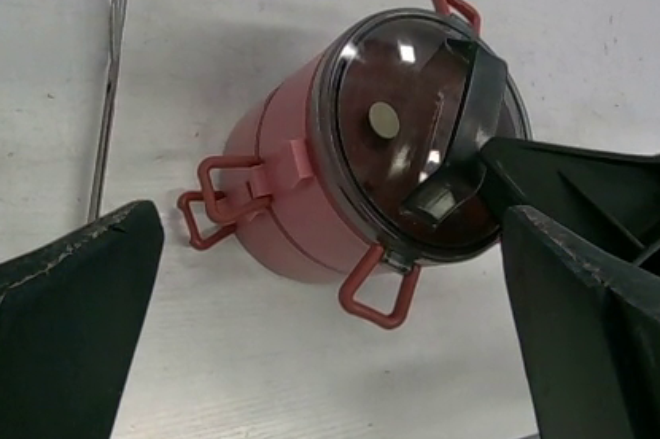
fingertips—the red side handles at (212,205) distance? roughly 21.3 cm
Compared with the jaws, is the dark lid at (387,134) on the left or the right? right
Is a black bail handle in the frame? yes
